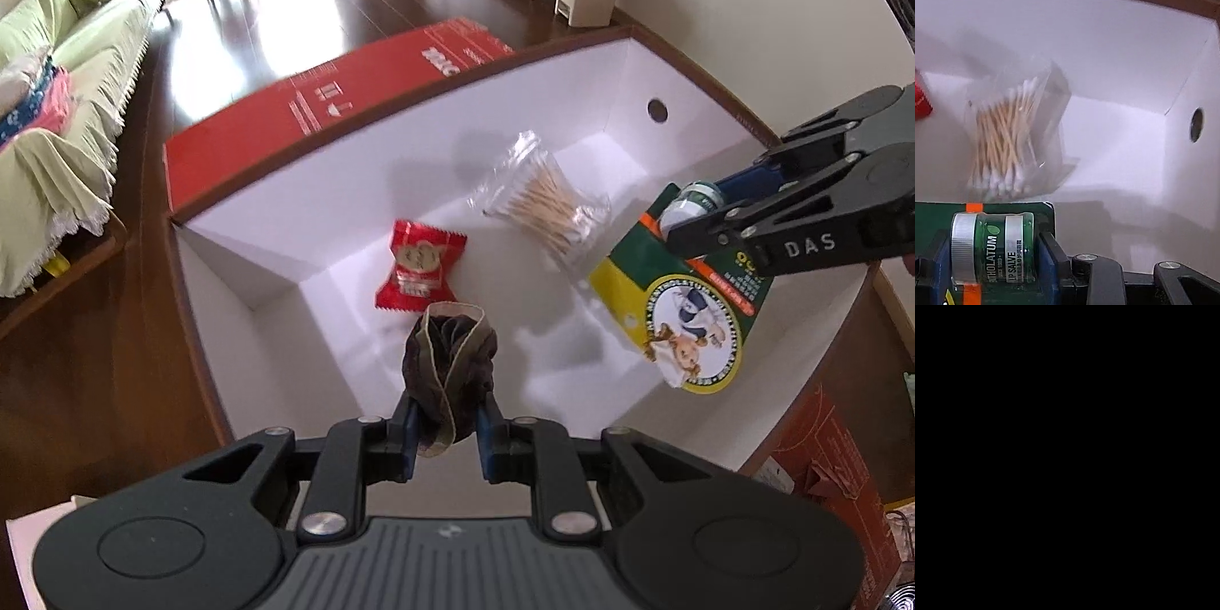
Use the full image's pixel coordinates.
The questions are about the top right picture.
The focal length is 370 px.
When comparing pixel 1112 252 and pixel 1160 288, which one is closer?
pixel 1160 288

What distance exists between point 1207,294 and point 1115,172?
0.608 feet

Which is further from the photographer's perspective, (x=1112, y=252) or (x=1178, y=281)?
(x=1112, y=252)

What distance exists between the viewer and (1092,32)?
0.732 feet

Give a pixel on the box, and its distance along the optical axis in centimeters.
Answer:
[1124,32], 21.9 centimeters

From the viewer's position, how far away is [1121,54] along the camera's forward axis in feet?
0.775

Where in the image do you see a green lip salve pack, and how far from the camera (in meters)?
[994, 246], 0.123 meters

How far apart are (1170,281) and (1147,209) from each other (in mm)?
176

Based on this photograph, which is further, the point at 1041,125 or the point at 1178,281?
the point at 1041,125

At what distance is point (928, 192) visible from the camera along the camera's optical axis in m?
0.247

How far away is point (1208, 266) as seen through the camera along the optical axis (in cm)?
16.1

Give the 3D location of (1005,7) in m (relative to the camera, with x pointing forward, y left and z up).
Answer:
(0.213, 0.034, 0.086)

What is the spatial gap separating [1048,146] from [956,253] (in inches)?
5.60

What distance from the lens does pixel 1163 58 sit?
0.231m

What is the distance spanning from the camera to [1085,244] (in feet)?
0.797

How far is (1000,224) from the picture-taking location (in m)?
0.128

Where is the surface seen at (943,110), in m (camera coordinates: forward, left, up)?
(0.275, 0.092, 0.032)

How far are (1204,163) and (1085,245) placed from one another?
94 mm

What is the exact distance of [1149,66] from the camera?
0.241m
